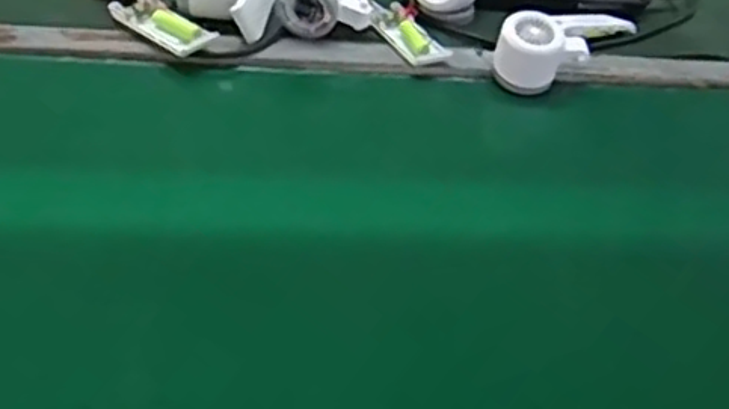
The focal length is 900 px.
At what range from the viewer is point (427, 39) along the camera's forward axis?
82.4cm

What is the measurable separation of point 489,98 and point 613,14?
193 mm

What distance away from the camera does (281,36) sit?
837mm

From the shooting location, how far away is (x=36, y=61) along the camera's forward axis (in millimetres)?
775

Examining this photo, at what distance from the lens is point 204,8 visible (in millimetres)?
833

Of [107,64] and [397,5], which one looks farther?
[397,5]

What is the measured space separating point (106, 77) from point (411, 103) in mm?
263

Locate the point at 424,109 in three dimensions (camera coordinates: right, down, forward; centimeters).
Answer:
(5.5, -8.6, 80.2)

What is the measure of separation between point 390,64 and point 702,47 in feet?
1.089

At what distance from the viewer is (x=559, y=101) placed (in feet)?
2.671

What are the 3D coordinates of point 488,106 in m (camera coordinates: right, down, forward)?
(0.112, -0.089, 0.805)

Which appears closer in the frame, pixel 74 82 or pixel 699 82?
pixel 74 82

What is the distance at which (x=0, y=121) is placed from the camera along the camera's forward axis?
73.3 cm

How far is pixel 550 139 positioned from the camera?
0.770 meters

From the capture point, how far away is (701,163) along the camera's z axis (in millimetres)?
735

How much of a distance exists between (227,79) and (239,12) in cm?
6.2

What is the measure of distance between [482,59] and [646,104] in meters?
0.159

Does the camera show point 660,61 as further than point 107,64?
Yes

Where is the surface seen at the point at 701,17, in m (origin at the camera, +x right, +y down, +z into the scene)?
(0.366, -0.204, 0.948)

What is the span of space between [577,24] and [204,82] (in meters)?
0.357

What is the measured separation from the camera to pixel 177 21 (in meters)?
0.793
